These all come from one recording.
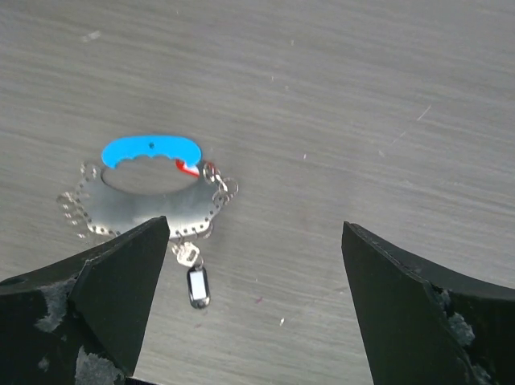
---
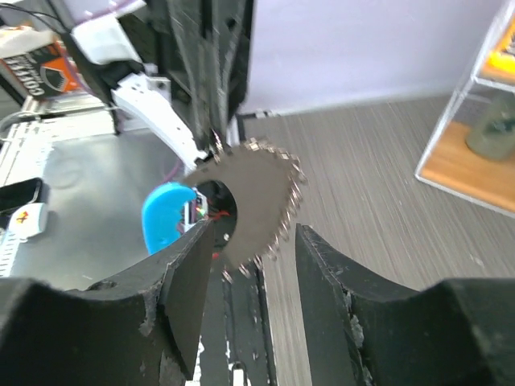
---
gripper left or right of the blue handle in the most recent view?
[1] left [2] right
2
